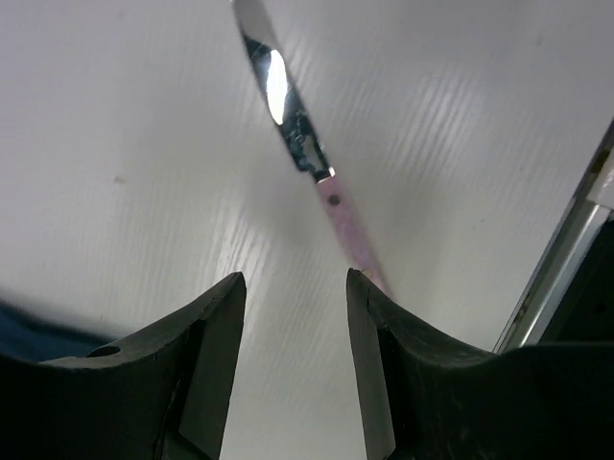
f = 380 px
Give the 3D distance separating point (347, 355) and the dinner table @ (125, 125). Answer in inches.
approx. 7.3 inches
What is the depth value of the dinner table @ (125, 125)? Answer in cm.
approx. 20.3 centimetres
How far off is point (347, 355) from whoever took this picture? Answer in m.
approx. 0.236 metres
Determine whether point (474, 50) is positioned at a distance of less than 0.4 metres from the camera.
yes
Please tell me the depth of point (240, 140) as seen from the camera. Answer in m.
approx. 0.202 metres
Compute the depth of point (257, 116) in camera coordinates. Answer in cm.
approx. 19.9 centimetres
